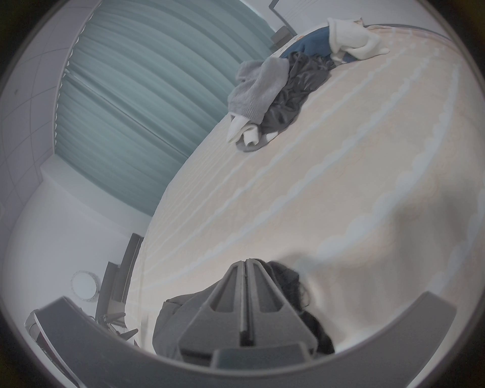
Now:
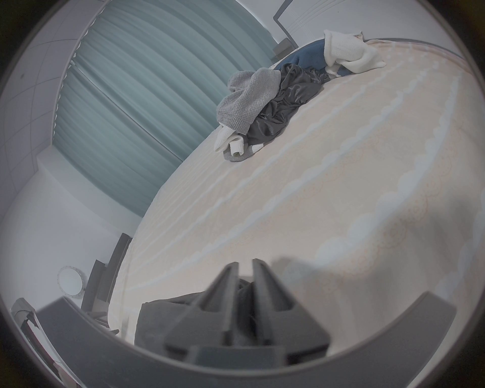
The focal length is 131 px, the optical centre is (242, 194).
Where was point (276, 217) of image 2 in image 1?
[303, 201]
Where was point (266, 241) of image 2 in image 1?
[296, 225]
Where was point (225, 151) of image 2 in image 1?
[238, 142]
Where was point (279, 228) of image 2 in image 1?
[308, 211]
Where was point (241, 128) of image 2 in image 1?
[256, 117]
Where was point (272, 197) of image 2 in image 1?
[296, 182]
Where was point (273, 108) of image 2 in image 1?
[284, 96]
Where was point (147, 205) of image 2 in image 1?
[155, 203]
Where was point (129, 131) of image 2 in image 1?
[132, 132]
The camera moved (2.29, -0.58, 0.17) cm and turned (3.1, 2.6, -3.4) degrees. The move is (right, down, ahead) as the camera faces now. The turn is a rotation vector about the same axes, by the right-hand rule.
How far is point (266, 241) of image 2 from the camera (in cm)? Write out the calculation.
Same point in image 1: (296, 225)
Lens distortion: small
With the camera's turn undone = (296, 225) rotated by (-3.1, -2.6, 3.4) degrees = (288, 235)
Disparity in x = 288 - 266 = 22 px
Pixels from centre = 288 - 242 = 46 px
Depth = (focal length * move right - pixels from centre * move ahead) / disparity = (131 * 2.29 - 46 * 0.17) / 22 = (299.99 - 7.82) / 22 = 292.17 / 22 = 13.3 cm
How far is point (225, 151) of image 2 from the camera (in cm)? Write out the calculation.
Same point in image 1: (238, 142)
Lens distortion: small
With the camera's turn undone = (238, 142) rotated by (-3.1, -2.6, 3.4) degrees = (235, 150)
Disparity in x = 235 - 225 = 10 px
Pixels from centre = 235 - 242 = -7 px
Depth = (focal length * move right - pixels from centre * move ahead) / disparity = (131 * 2.29 - (-7) * 0.17) / 10 = (299.99 - (-1.19)) / 10 = 301.18 / 10 = 30.1 cm
